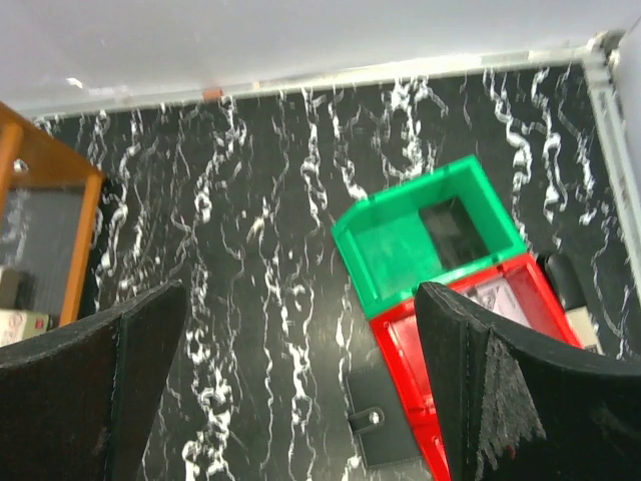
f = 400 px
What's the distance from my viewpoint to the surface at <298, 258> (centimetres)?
51.7 cm
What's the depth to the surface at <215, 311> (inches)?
20.2 in
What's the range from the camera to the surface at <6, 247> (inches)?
23.1 in
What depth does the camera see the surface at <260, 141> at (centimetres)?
57.6 cm
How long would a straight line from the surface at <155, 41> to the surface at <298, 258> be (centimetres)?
36.3 cm
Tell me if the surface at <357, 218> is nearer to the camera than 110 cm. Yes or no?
yes
